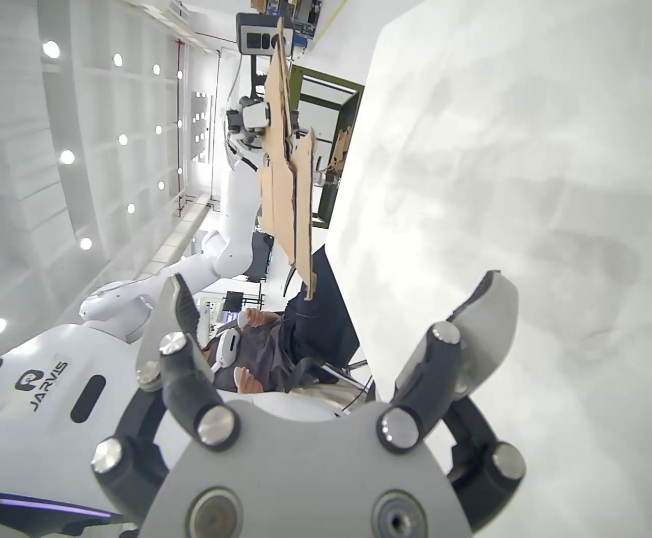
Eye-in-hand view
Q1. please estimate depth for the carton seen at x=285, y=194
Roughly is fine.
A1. approx. 8 in

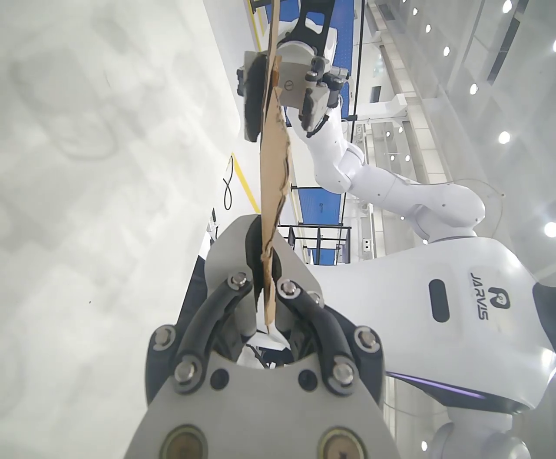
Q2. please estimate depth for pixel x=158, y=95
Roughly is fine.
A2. approx. 12 in

